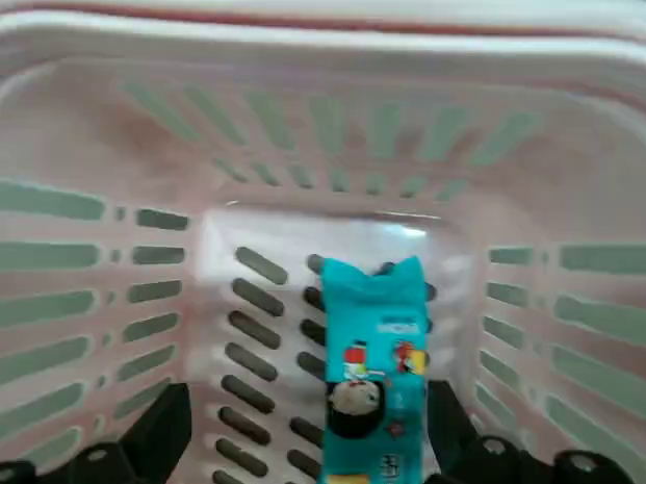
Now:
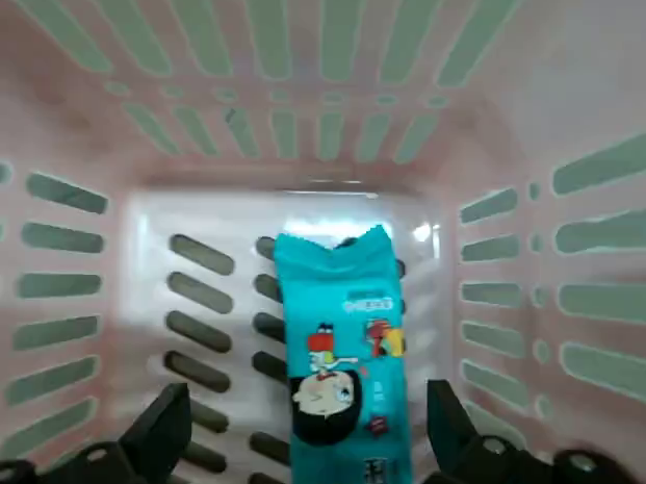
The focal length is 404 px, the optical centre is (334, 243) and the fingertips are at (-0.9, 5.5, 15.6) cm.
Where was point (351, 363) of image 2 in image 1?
[378, 375]
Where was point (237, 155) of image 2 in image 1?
[297, 188]
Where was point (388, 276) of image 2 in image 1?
[417, 305]
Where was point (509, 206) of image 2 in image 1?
[524, 261]
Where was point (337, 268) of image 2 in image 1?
[374, 291]
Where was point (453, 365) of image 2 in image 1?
[468, 382]
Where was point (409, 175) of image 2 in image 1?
[446, 211]
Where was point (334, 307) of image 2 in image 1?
[368, 327]
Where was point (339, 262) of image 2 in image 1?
[376, 288]
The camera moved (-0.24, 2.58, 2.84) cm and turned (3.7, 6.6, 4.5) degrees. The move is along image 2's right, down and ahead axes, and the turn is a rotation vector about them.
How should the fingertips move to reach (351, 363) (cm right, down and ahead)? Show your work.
In image 1: (378, 375)
Lens distortion: small
Without the rotation = (378, 375) rotated by (-3.7, -6.6, -4.5) degrees = (343, 401)
Disparity in y = 401 − 363 = 38 px
Pixels from centre = 401 − 243 = 158 px
Depth = (focal length × move down − pixels from centre × move ahead) / disparity = (404 × 2.58 − 158 × 2.84) / 38 = (1042.32 − 448.72) / 38 = 593.6 / 38 = 15.6 cm
Right of the camera = (x − centre x) × depth / focal length = (351 − 334) × 15.6 / 404 = 0.7 cm
Down from the camera = (y − centre y) × depth / focal length = (363 − 243) × 15.6 / 404 = 4.6 cm
From the fingertips = (right, down, depth) − fingertips = (0.7, 4.6, 15.6) − (-0.9, 5.5, 15.6) = (1.6, -0.9, 0.0) cm
If I closed now, would that point be between the fingertips? yes
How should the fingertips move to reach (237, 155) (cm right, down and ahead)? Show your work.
In image 1: (297, 188)
Lens distortion: small
Without the rotation = (297, 188) rotated by (-3.7, -6.6, -4.5) degrees = (247, 219)
Disparity in y = 219 − 155 = 64 px
Pixels from centre = 219 − 243 = -24 px
Depth = (focal length × move down − pixels from centre × move ahead) / disparity = (404 × 2.58 − (-24) × 2.84) / 64 = (1042.32 − (-68.16)) / 64 = 1110.48 / 64 = 17.4 cm
Right of the camera = (x − centre x) × depth / focal length = (237 − 334) × 17.4 / 404 = -4.2 cm
Down from the camera = (y − centre y) × depth / focal length = (155 − 243) × 17.4 / 404 = -3.8 cm
From the fingertips = (right, down, depth) − fingertips = (-4.2, -3.8, 17.4) − (-0.9, 5.5, 15.6) = (-3.3, -9.3, 1.8) cm
If I closed now, would that point be between the fingertips? no
